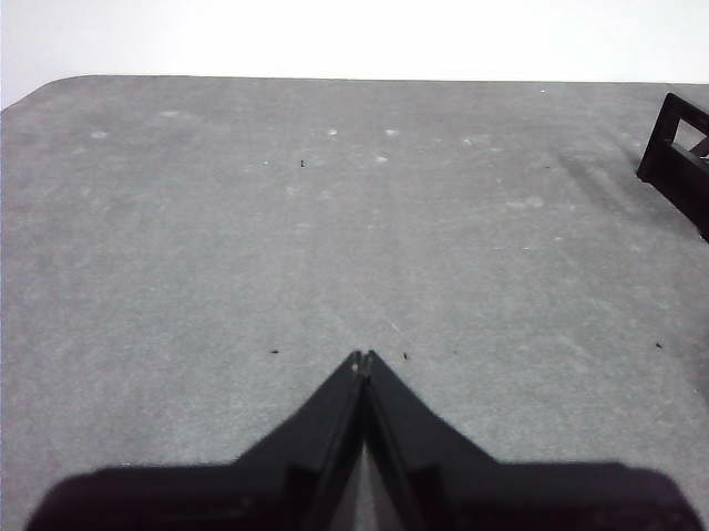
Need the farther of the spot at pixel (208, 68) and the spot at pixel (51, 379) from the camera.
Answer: It's the spot at pixel (208, 68).
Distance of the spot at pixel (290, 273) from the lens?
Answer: It's roughly 342 mm from the lens.
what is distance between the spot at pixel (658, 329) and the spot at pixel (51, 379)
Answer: About 345 mm, straight-line.
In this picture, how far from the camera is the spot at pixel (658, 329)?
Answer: Looks like 307 mm.
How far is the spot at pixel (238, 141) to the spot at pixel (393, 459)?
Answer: It comes to 488 mm.
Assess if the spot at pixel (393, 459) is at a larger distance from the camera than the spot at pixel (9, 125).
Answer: No
